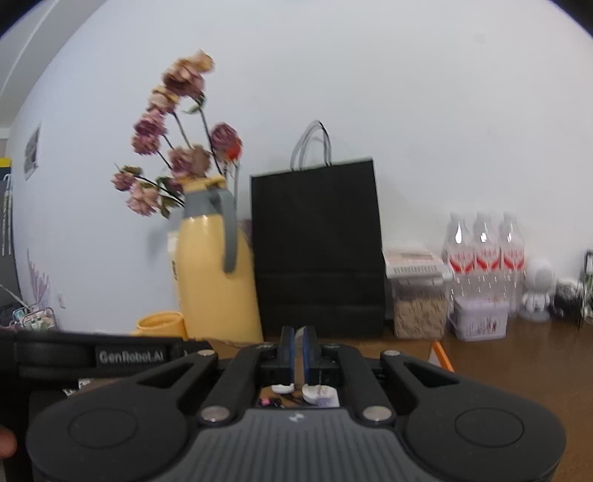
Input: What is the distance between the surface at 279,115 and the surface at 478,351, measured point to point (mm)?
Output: 648 millimetres
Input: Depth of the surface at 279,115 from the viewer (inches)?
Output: 23.1 inches
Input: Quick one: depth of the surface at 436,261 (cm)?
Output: 40.9 centimetres
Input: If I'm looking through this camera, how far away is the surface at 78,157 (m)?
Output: 0.887 metres
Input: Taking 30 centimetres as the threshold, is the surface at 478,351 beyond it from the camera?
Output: Yes
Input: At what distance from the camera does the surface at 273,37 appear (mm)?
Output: 543 millimetres
